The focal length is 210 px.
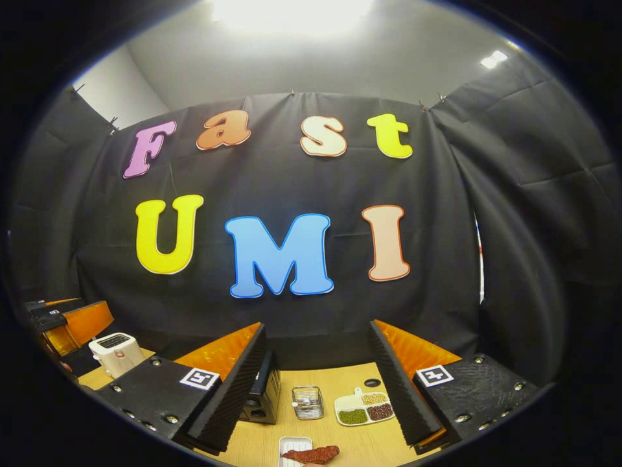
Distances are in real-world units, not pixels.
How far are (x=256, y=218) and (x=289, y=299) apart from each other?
0.329 meters

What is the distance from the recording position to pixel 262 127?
0.738 meters

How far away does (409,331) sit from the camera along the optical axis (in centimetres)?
65.9

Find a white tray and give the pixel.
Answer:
[293, 445]

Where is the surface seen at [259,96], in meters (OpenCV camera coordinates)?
(-0.247, -0.741, 0.764)

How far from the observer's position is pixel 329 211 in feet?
2.342

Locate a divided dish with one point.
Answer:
(364, 409)

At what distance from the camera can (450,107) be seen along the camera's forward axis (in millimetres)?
722

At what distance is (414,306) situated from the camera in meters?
0.675

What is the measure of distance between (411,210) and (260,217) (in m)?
0.564

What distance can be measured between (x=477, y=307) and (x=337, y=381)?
0.644 metres

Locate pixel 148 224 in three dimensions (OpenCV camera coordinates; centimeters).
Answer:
(-62.5, -4.6, 62.1)

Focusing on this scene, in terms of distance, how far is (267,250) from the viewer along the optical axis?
0.676 m

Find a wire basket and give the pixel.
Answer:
[307,402]

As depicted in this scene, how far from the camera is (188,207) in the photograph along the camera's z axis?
0.656 m

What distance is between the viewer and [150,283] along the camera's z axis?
1.963ft

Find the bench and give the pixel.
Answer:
(352, 447)

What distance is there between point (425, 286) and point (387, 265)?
19.5 cm
